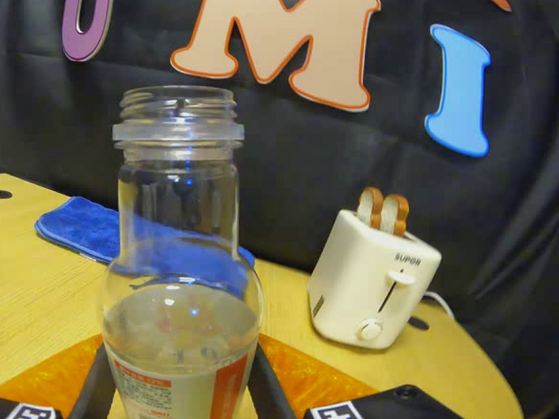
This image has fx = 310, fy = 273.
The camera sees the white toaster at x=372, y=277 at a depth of 33.6 centimetres.
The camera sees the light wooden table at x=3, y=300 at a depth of 20.3 centimetres.
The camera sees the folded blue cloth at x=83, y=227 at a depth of 40.3 centimetres.
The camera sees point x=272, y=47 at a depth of 47.5 centimetres.
